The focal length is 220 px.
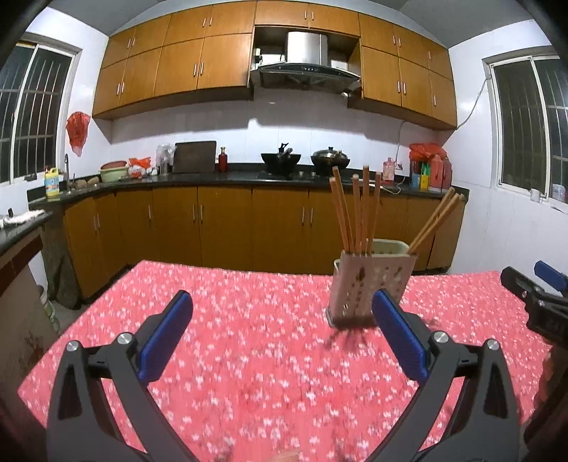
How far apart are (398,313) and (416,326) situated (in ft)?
0.04

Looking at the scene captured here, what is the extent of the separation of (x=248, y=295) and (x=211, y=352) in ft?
0.54

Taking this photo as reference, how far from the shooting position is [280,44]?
4.933ft

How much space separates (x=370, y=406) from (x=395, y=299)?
198 millimetres

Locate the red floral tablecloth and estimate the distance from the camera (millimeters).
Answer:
(249, 320), 358 millimeters

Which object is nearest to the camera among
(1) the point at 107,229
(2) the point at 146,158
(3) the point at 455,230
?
(1) the point at 107,229

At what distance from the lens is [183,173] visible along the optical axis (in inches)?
70.15

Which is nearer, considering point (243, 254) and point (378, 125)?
point (243, 254)

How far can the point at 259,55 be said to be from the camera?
1525 mm

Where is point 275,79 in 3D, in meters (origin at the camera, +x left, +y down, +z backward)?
(0.062, -1.252, -1.484)

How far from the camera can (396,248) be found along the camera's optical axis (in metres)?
0.36

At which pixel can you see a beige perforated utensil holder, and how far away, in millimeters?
(370,288), 325 millimeters

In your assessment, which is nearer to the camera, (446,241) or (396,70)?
(396,70)

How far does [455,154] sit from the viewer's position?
1.60m

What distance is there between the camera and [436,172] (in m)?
1.62

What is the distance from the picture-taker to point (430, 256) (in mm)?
1662

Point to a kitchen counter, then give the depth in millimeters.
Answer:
(213, 176), 1550 millimeters

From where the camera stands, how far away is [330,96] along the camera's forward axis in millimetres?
1756

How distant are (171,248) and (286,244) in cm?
89.1

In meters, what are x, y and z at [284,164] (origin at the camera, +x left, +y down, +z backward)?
(-0.010, -0.500, -1.578)
